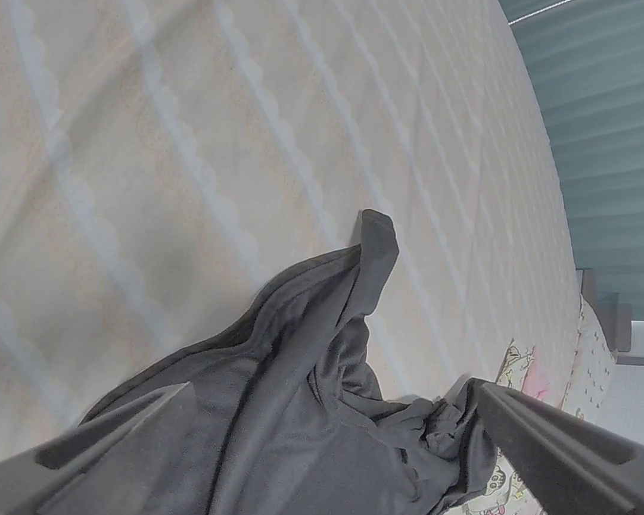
Of the spot at <517, 51> and the spot at <428, 490>, the camera is closer to the spot at <428, 490>.
The estimated depth of the spot at <223, 396> from the camera is 20 centimetres.
Subtracting the depth of the spot at <114, 218> from that of the spot at <304, 197> gives 9 centimetres.
The spot at <517, 51> and the spot at <223, 396> sit about 122 centimetres from each other.
As far as I can tell, the spot at <257, 190> is 22 centimetres from the camera.
